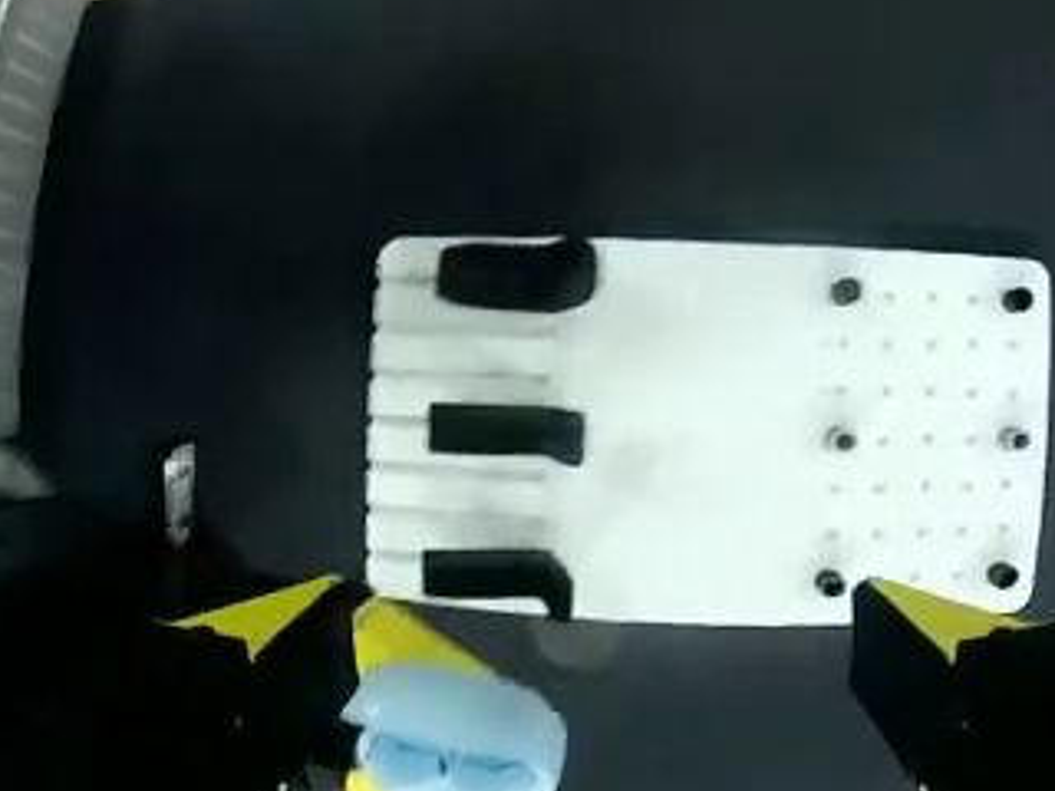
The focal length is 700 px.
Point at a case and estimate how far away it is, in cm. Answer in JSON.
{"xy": [450, 739], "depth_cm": 13.4}
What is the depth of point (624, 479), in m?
0.280
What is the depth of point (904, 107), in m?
0.287
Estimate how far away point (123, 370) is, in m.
0.309
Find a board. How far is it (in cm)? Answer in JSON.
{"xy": [707, 354], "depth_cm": 28.1}
